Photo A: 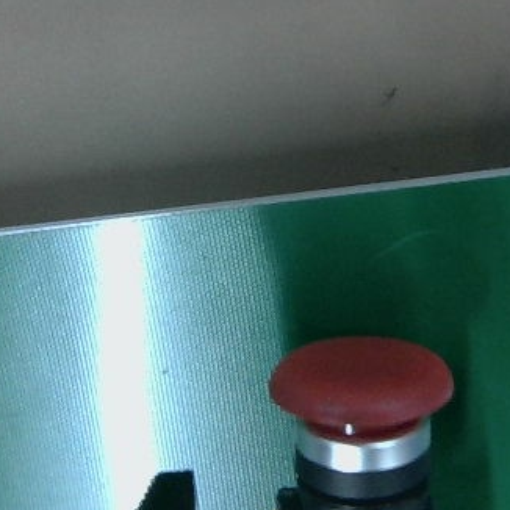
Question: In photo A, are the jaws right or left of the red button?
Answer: right

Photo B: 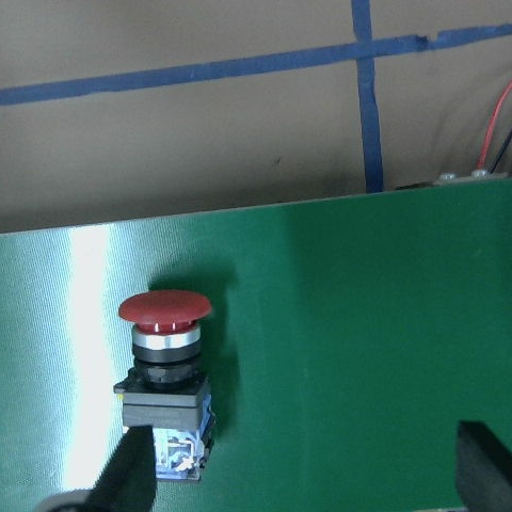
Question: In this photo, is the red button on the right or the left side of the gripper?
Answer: left

